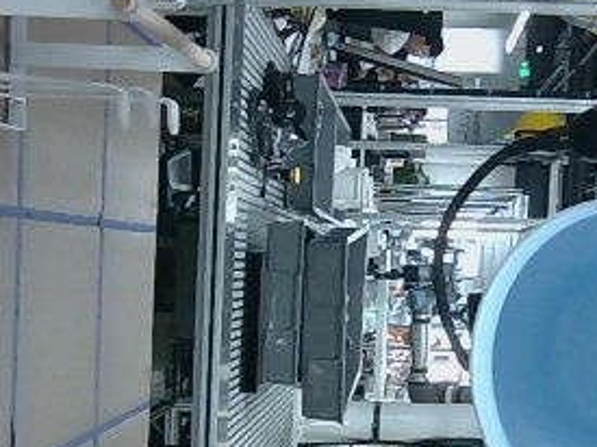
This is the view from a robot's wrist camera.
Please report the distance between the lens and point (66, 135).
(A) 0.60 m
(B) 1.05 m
(B)

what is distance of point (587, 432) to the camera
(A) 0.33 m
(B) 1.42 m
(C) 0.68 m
(A)

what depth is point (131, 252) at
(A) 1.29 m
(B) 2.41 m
(A)

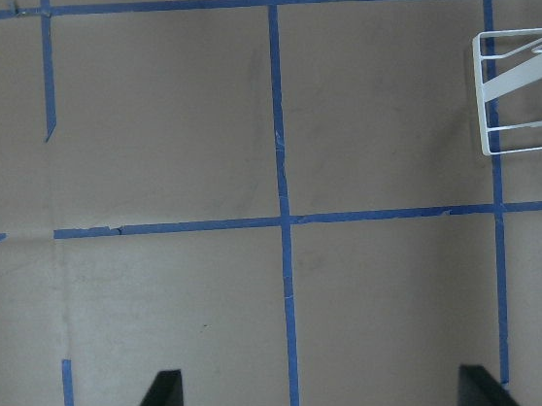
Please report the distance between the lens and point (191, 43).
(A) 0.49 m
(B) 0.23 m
(A)

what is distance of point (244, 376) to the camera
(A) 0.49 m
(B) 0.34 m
(A)

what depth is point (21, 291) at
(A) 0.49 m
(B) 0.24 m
(A)

